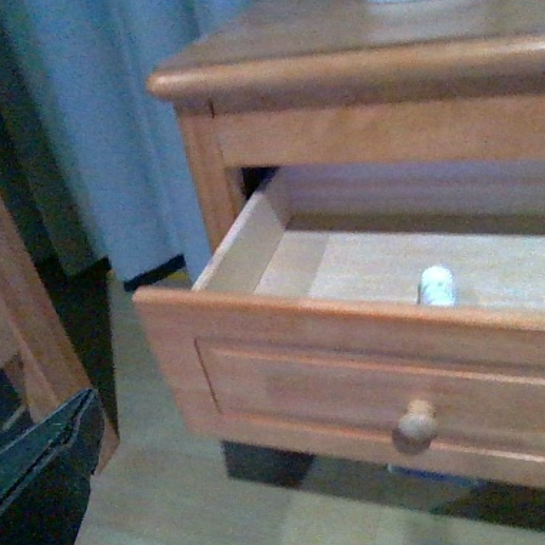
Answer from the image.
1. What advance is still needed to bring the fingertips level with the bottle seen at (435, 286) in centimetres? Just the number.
29.1
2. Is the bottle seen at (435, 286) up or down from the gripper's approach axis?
down
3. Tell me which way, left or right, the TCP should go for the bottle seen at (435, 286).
right
